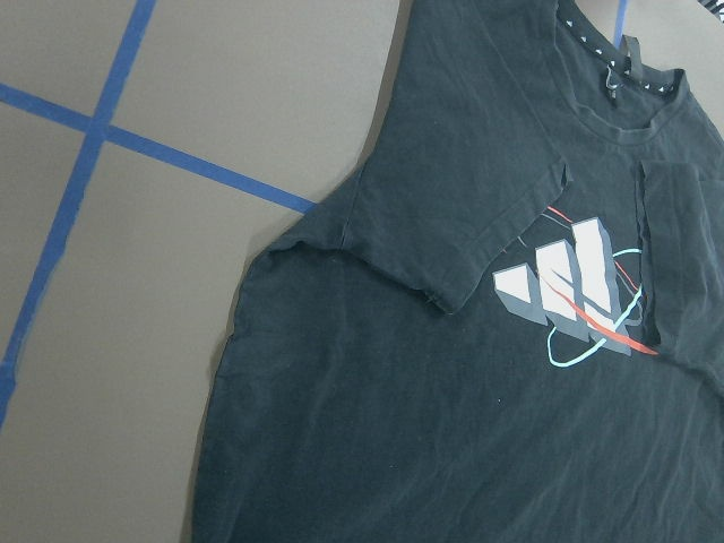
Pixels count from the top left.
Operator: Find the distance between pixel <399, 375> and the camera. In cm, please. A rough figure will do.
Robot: 37 centimetres.
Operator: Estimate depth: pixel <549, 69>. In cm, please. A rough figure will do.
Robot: 47 centimetres.
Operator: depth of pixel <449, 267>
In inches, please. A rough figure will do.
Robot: 15 inches.
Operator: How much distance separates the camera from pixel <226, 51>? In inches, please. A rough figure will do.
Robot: 13 inches.
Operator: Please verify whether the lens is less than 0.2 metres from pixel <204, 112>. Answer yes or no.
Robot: No.
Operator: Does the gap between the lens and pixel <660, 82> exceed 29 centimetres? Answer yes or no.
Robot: Yes.
